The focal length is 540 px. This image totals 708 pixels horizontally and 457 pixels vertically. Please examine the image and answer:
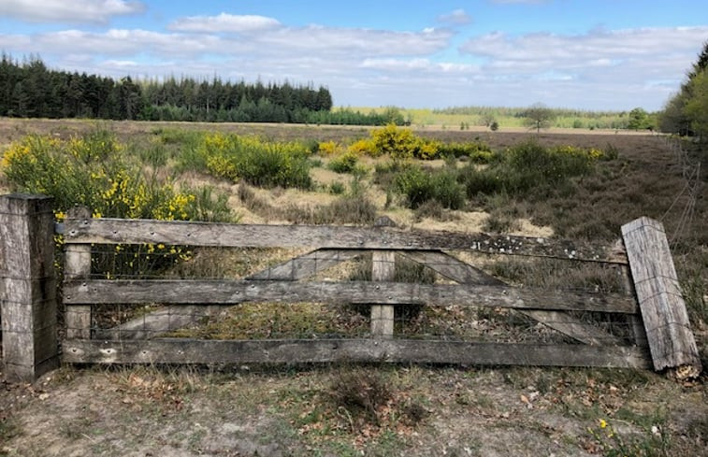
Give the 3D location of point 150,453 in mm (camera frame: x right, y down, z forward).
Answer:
(-1240, 1371, 3299)

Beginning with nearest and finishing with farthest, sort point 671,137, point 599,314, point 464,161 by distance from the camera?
point 599,314
point 464,161
point 671,137

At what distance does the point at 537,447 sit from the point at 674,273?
2.21 metres

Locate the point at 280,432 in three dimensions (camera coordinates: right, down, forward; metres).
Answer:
(-0.49, 1.35, 3.58)

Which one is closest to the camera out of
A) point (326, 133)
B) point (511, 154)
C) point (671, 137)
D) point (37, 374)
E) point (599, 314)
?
point (37, 374)

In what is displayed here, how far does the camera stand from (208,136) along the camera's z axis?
19328 millimetres

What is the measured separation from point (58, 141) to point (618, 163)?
2420 centimetres

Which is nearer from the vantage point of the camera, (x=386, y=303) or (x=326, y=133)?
(x=386, y=303)

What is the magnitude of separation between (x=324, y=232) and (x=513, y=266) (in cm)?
432

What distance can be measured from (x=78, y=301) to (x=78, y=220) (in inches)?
24.6

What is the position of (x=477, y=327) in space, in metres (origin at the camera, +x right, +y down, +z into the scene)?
(1.31, 1.05, 5.77)

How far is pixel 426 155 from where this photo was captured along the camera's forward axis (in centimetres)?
2816

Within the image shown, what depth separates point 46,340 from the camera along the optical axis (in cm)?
416

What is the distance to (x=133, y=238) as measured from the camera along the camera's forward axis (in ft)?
13.8

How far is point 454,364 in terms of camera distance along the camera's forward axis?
4.74 metres

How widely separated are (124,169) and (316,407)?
4969 millimetres

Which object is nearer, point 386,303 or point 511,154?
point 386,303

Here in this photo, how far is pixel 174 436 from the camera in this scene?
11.5 ft

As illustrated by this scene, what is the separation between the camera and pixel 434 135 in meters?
60.8

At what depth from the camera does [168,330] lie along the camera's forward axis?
4281 mm

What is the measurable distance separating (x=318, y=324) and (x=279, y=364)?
111 cm

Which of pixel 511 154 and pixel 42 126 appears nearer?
pixel 511 154

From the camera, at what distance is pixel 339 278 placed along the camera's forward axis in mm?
7398
